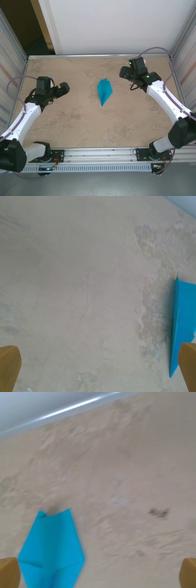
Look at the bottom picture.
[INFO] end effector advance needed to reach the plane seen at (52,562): 17 cm
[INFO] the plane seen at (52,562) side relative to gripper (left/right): left
